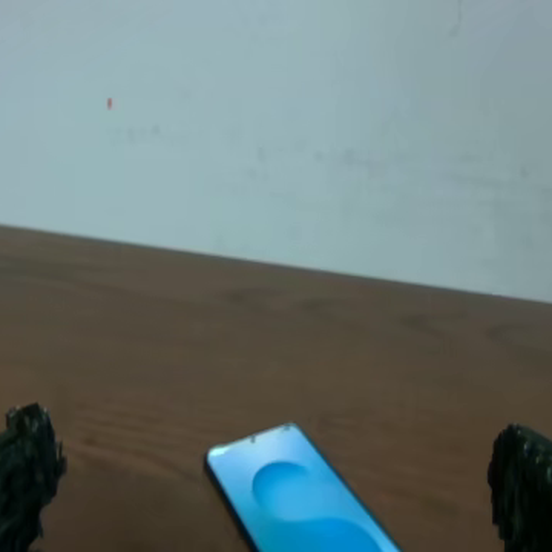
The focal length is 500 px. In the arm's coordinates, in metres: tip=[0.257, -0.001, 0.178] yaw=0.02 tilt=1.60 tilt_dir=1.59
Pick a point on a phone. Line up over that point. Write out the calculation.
Phone: at (299, 512)
Going straight down, the gripper lands: below the image
Gap right in the image: about 0.042 m
Gap up in the image: about 0.141 m
Image right, in the arm's axes = (cos(yaw), sin(yaw)) = (cos(0.02), sin(0.02)) = (1.000, 0.020)
Image up, in the arm's axes = (-sin(yaw), cos(yaw)) = (-0.020, 1.000)
Move = gap right * image right + gap up * image up = 0.042 * (1.000, 0.020) + 0.141 * (-0.020, 1.000) = (0.039, 0.142) m
New position = tip + move = (0.257, -0.001) + (0.039, 0.142) = (0.296, 0.141) m
Distance to move = sqrt(0.039^2 + 0.142^2) = 0.147 m
Lined up already (within 0.02 m)? 0.147 >= 0.02, so no
